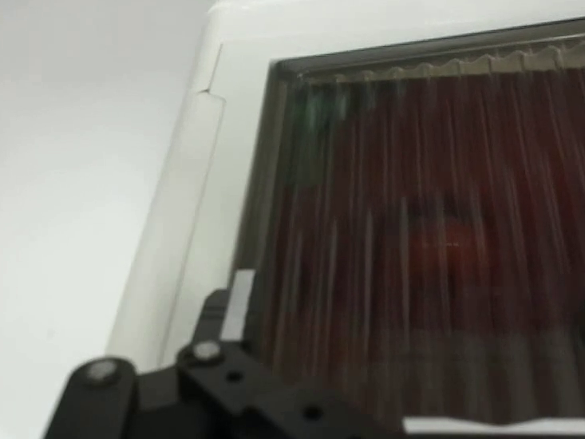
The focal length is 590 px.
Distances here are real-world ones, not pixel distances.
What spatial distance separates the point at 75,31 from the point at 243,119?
2.362ft

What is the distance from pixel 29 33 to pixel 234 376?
0.912 meters

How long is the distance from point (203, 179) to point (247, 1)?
111mm

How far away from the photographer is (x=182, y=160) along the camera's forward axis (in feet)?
0.774

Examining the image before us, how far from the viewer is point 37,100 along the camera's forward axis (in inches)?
30.50

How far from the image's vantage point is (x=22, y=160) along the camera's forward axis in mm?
706

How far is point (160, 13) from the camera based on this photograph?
85.4 cm

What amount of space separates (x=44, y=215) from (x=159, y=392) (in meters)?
0.588

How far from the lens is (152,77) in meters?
0.762

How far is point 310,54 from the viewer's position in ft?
0.855

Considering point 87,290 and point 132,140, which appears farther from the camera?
point 132,140

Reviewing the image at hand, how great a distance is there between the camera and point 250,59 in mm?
263

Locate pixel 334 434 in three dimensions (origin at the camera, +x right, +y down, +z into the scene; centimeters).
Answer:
(0.6, 3.2, 8.6)

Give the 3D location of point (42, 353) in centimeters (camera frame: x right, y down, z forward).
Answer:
(-22.7, 12.3, 54.0)

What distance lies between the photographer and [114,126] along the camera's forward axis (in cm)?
71.6

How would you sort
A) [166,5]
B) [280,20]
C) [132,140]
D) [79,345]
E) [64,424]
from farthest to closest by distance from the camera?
[166,5], [132,140], [79,345], [280,20], [64,424]

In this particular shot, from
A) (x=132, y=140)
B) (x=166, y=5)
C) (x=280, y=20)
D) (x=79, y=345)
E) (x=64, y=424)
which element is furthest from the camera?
(x=166, y=5)

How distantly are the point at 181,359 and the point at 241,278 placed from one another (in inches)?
1.52

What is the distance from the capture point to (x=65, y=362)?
1.743ft

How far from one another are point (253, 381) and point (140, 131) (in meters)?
0.635

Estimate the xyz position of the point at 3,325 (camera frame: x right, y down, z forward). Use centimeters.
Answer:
(-27.5, 10.1, 56.7)

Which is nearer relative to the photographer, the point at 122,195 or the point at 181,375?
the point at 181,375

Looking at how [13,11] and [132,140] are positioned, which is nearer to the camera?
[132,140]
